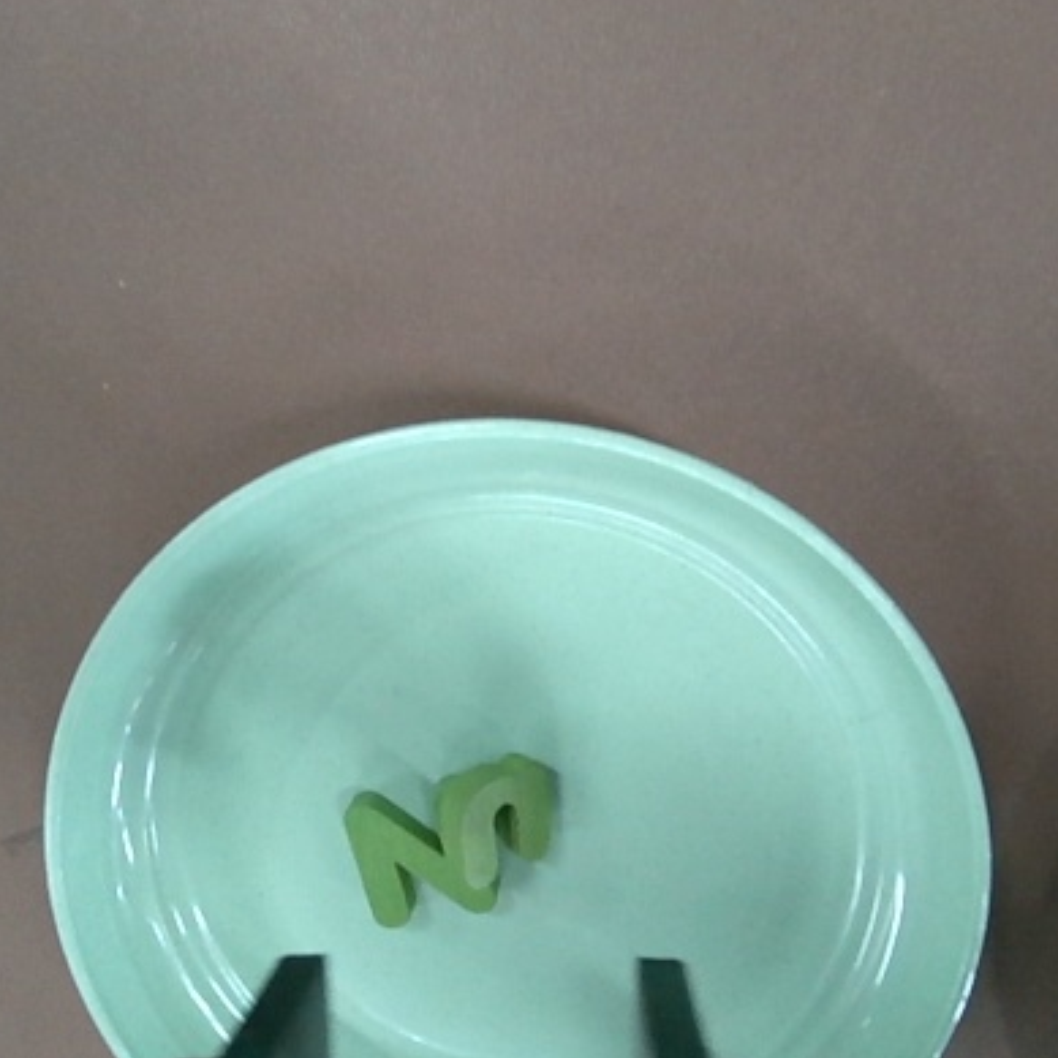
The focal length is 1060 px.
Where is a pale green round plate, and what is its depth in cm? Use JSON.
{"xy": [422, 602], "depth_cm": 22.2}
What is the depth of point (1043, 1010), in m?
0.248
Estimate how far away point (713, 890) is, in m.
0.237
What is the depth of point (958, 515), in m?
0.218
